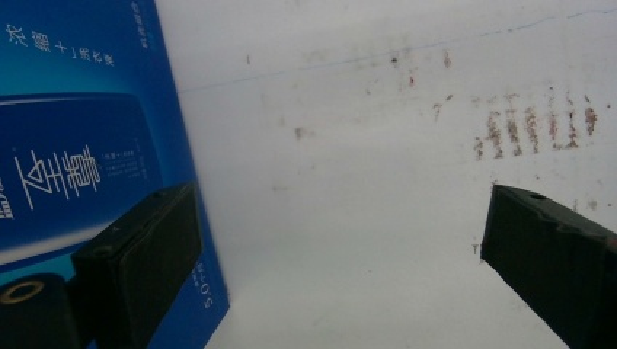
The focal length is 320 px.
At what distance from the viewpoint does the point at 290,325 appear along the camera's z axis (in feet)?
0.80

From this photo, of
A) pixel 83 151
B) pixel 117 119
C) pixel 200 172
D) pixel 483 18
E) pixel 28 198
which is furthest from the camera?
pixel 200 172

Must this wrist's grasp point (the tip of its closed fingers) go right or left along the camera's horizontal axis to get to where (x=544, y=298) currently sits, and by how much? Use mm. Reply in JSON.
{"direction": "right", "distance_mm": 46}

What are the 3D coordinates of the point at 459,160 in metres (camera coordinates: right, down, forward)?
(0.098, -0.009, 0.206)

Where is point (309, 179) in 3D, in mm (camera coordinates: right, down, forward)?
(0, 3, 220)

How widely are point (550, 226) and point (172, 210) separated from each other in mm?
91

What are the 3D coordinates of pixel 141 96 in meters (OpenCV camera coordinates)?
(-0.094, -0.044, 0.177)

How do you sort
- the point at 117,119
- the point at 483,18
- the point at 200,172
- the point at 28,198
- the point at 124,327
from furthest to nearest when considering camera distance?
the point at 200,172
the point at 483,18
the point at 117,119
the point at 28,198
the point at 124,327

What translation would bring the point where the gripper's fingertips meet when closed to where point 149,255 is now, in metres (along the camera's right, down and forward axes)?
(-0.045, 0.010, -0.044)

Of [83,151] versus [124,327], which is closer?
[124,327]

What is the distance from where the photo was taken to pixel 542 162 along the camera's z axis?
201 millimetres

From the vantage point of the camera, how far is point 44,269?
10.7 centimetres

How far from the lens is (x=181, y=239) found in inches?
3.40

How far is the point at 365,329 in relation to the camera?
23.7 centimetres

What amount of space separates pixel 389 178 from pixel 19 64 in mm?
192

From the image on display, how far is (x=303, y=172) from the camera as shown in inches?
8.64

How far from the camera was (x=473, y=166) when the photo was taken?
0.21 meters

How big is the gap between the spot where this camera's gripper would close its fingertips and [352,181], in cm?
10.5

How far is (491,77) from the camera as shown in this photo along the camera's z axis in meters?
0.20

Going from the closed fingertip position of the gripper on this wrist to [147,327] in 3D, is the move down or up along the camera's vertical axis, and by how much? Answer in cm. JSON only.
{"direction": "down", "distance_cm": 2.6}

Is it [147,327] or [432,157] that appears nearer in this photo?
[147,327]

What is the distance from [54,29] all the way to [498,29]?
0.23m

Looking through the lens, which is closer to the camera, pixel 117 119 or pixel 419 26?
pixel 117 119

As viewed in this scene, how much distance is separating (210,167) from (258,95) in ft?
0.20

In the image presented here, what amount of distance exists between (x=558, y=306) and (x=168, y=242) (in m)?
0.09

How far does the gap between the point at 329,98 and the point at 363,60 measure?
32 millimetres

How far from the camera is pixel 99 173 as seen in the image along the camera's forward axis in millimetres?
138
